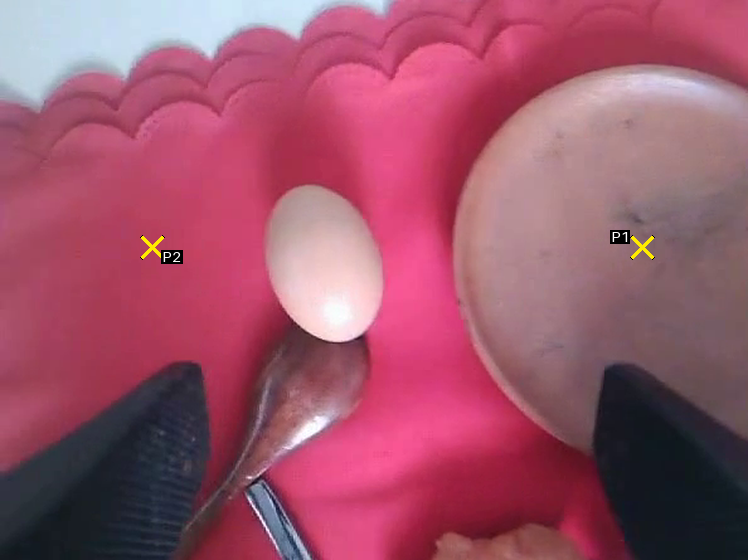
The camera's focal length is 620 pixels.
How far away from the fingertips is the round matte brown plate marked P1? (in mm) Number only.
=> 156
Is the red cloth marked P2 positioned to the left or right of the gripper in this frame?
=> left
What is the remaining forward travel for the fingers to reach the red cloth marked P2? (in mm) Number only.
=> 136
